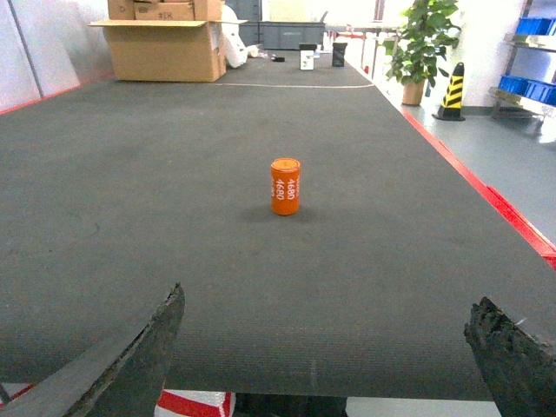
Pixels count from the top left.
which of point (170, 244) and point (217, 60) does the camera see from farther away point (217, 60)
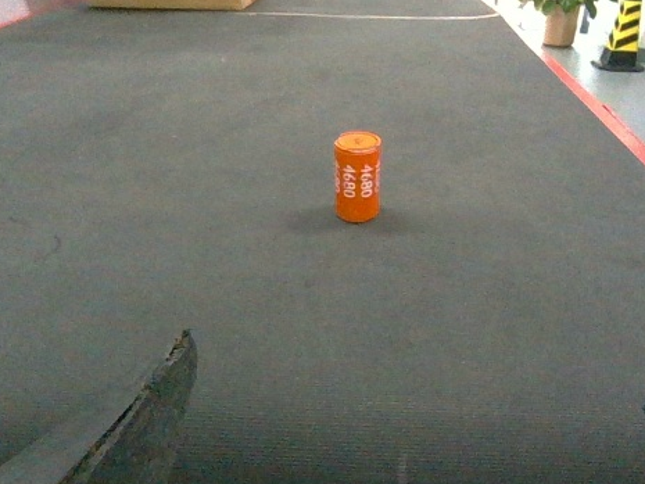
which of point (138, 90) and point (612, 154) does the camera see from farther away point (138, 90)
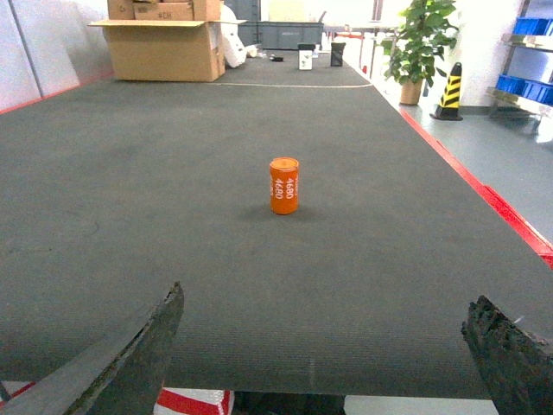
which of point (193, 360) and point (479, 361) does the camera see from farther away point (193, 360)
